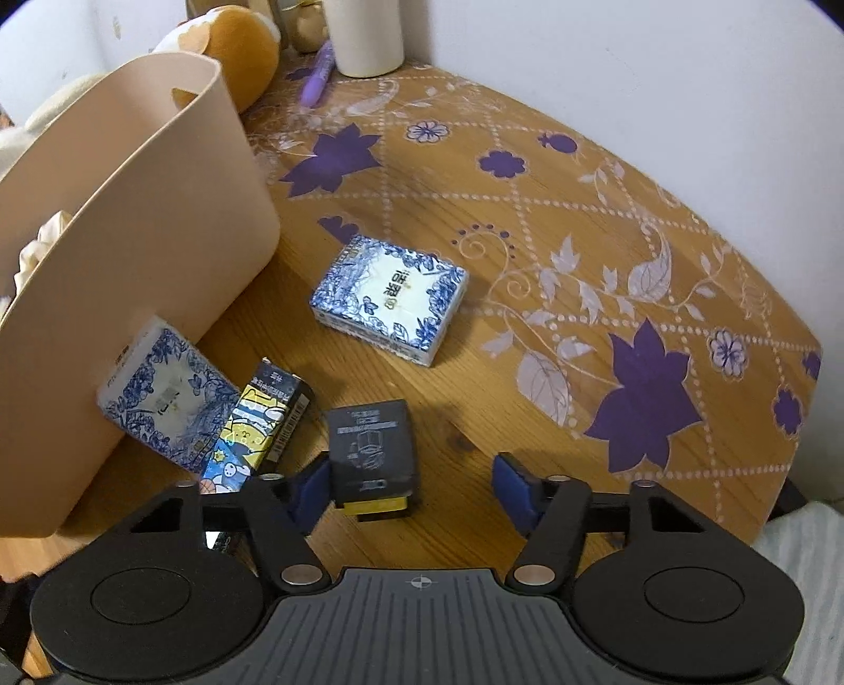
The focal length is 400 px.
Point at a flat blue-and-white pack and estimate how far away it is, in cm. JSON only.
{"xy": [390, 294], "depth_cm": 17.6}
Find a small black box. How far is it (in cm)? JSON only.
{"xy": [372, 448], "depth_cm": 13.2}
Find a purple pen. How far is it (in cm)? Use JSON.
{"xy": [316, 85], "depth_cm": 26.6}
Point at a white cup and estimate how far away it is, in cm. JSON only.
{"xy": [364, 37], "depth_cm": 24.5}
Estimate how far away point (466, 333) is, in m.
0.192
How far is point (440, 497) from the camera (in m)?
0.167
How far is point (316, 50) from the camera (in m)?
0.314
